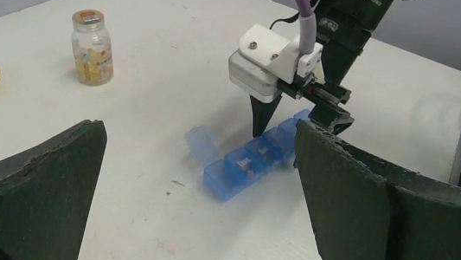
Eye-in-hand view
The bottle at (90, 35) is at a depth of 43 cm.
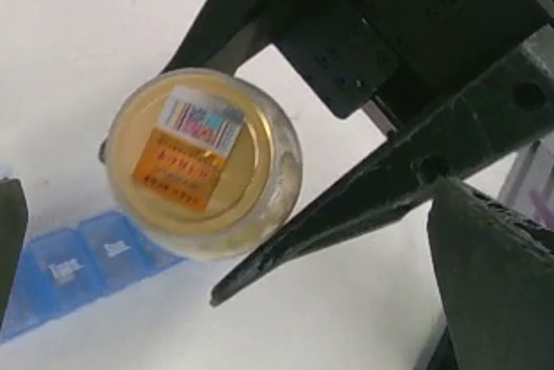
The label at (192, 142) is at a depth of 16 cm.
